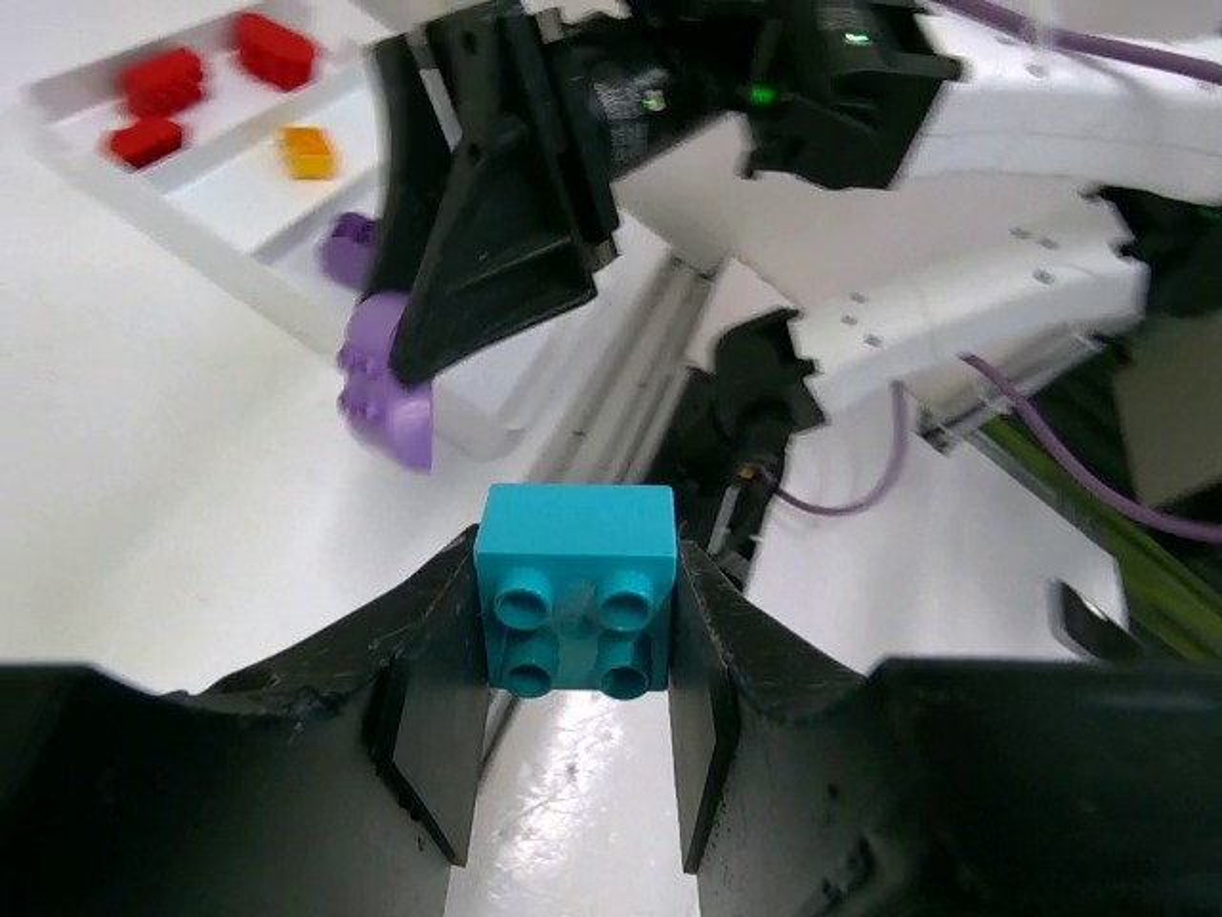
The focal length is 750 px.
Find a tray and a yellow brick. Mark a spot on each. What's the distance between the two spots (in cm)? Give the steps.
Tray: at (222, 205), depth ≈ 51.2 cm
Yellow brick: at (308, 148), depth ≈ 54.9 cm
Difference in the image plane ≈ 7.1 cm
Depth difference = 54.9 - 51.2 = 3.7 cm
Distance = √(difference in the image plane² + depth difference²) = √(7.1² + 3.7²) = 8.0 cm
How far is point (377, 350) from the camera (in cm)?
26.7
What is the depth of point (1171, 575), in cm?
281.5
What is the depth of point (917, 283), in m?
0.465
